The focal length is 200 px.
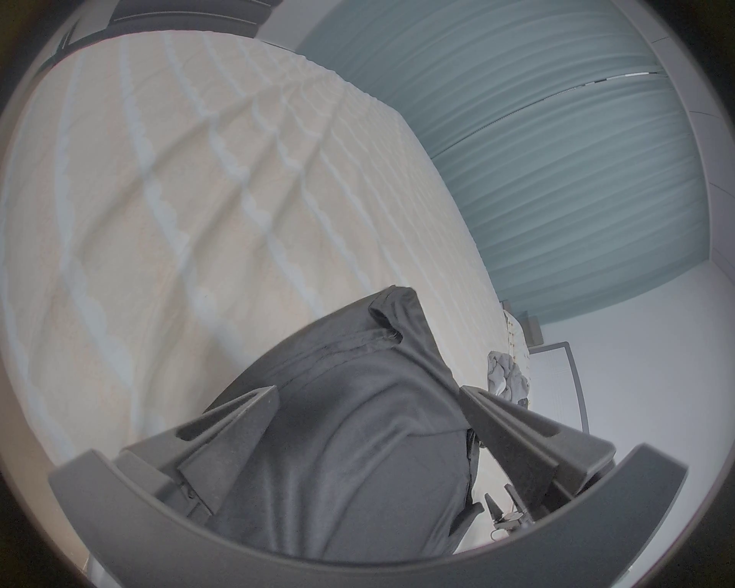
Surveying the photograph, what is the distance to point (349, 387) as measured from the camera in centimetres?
17.1

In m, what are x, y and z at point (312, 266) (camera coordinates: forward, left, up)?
(0.182, 0.050, 0.025)

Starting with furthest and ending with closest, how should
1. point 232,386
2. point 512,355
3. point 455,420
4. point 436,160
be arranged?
point 436,160, point 512,355, point 455,420, point 232,386

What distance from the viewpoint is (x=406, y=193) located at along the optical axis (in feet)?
1.44

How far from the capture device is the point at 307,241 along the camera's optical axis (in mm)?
185

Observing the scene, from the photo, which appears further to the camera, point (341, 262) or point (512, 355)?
point (512, 355)

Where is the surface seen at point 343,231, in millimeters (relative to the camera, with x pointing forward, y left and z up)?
(229, 26, 73)

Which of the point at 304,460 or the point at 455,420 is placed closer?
the point at 304,460

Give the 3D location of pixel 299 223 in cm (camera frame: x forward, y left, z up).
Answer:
(18.2, 6.5, 6.8)

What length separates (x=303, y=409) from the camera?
5.20 inches

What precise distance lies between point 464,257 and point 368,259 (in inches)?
23.85

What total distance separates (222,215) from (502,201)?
5.245 ft

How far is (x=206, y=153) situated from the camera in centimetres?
12.0

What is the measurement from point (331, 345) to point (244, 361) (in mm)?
72

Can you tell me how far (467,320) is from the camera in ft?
1.64

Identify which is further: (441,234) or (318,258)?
(441,234)

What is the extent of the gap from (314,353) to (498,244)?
1.63 m

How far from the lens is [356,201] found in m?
0.27

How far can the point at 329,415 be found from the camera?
145 millimetres

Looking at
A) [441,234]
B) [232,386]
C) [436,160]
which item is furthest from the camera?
[436,160]

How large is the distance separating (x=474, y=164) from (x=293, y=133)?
1407 millimetres

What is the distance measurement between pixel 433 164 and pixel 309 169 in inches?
41.52

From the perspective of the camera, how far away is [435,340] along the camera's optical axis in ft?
1.07
